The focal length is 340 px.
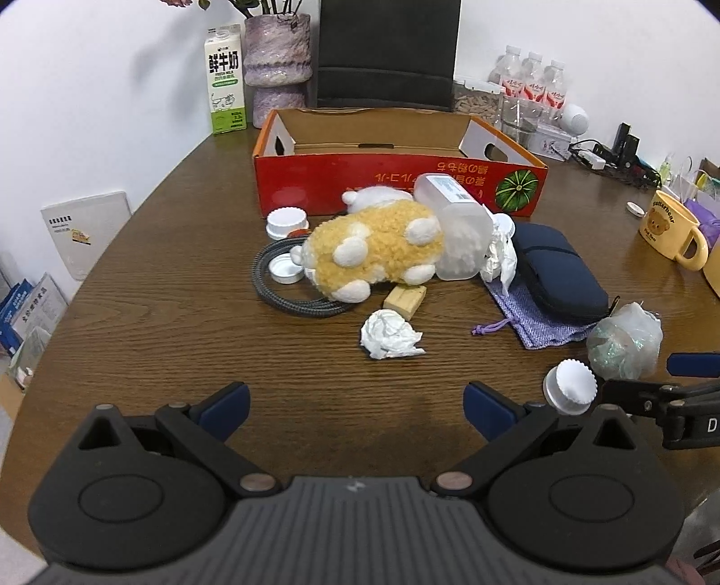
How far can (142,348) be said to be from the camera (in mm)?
218

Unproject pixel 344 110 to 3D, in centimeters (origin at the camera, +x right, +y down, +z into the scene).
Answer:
(-2.1, -29.8, 46.7)

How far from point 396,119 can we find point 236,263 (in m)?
0.367

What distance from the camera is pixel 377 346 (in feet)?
0.706

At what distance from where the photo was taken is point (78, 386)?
187mm

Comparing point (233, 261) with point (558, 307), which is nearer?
point (558, 307)

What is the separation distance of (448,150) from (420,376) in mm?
457

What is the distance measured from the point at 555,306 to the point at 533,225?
123 millimetres

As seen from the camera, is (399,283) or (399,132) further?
(399,132)

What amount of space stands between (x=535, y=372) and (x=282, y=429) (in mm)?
178

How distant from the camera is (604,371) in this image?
0.194 metres

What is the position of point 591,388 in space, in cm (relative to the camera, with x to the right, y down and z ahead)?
(16.4, 6.1, 18.7)

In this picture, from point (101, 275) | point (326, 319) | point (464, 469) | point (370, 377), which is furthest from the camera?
point (101, 275)

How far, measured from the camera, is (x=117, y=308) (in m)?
0.245

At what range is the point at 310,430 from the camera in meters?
0.186

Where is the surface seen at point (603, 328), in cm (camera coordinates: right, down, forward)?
(18.1, 2.0, 19.8)

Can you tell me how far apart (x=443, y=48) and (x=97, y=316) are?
66.5cm

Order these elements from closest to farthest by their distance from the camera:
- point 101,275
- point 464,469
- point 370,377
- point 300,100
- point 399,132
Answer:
point 464,469 < point 370,377 < point 101,275 < point 399,132 < point 300,100

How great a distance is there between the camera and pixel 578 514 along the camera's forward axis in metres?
0.042

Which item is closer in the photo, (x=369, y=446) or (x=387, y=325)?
(x=369, y=446)

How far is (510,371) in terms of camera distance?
0.716 ft

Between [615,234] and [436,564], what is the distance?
0.523 metres

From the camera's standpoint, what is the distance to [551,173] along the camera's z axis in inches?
20.46
